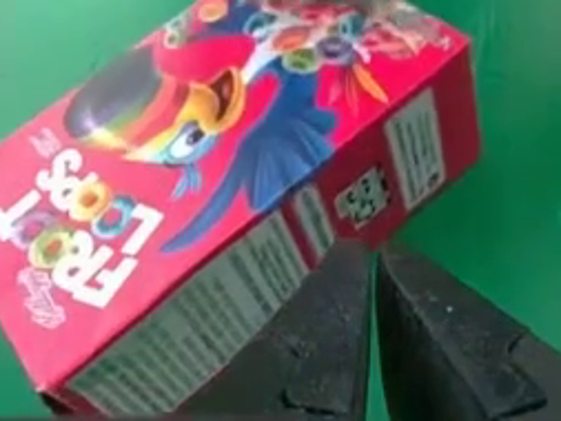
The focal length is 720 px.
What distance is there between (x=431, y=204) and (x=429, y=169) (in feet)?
0.051

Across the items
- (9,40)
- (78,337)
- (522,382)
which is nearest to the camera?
(522,382)

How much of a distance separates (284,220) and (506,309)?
60 mm

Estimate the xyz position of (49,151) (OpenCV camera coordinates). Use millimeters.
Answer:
(-56, -15, 176)

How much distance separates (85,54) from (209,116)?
122 mm

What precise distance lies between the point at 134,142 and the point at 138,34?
0.366 feet

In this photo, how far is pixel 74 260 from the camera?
155 millimetres

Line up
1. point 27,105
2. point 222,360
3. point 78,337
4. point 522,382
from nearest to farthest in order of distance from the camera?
point 522,382 < point 78,337 < point 222,360 < point 27,105

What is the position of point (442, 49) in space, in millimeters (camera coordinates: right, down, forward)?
(37, -37, 162)

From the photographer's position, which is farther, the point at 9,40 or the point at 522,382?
the point at 9,40

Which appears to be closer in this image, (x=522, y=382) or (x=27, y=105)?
(x=522, y=382)

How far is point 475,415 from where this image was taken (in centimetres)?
6.2

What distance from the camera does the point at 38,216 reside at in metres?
0.164

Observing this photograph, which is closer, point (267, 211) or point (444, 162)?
point (267, 211)

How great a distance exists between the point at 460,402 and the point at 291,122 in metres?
0.103

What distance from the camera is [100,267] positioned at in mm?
152

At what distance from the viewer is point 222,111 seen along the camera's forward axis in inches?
6.61

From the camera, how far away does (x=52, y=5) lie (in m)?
0.293

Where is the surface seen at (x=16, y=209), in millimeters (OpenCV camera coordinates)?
(-60, -1, 167)

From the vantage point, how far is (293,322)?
0.256 ft

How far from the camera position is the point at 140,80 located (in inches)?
7.14

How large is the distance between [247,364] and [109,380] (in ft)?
0.286

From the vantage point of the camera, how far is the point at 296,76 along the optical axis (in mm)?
168
